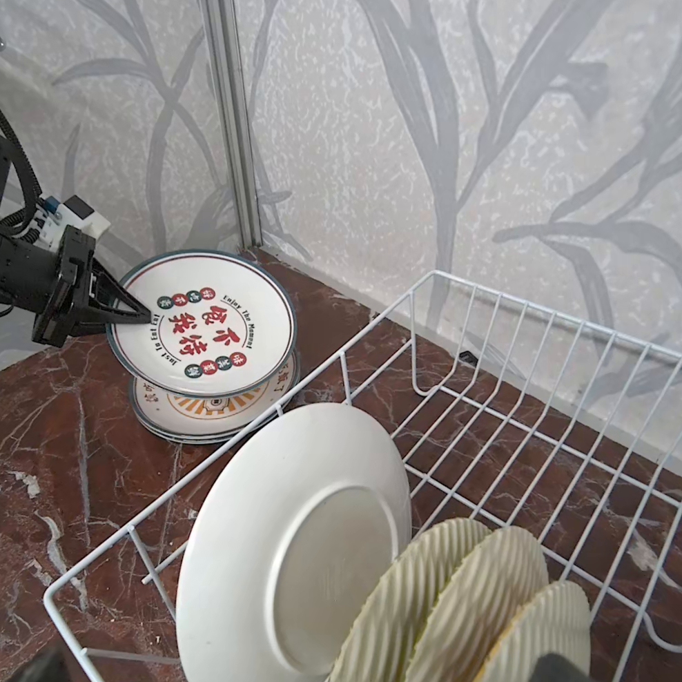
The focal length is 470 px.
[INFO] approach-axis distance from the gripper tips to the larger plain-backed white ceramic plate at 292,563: 14 centimeters
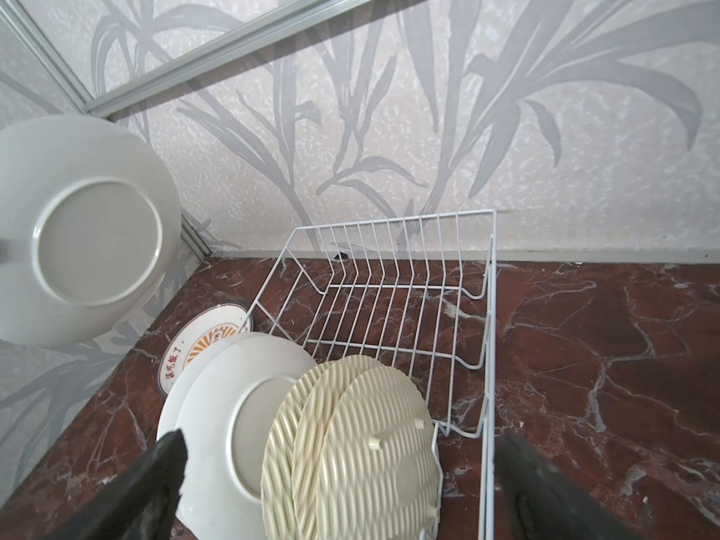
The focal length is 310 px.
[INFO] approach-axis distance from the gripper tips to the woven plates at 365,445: 11 centimeters
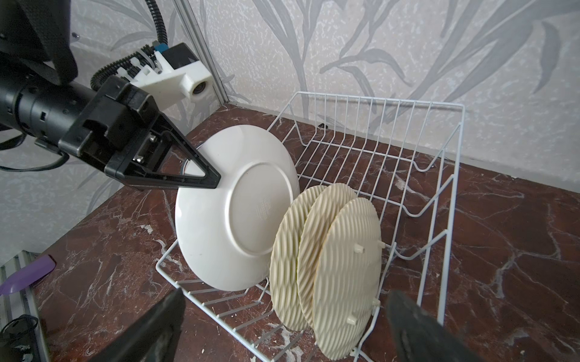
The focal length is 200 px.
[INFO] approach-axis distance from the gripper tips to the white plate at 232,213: 12 centimeters
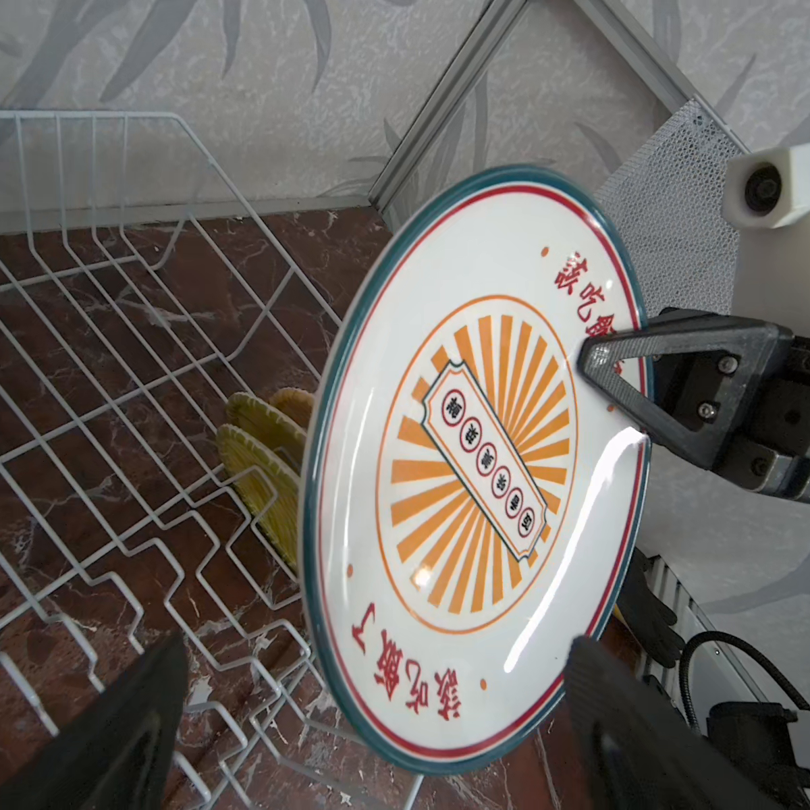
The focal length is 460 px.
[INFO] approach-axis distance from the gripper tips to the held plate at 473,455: 8 centimeters
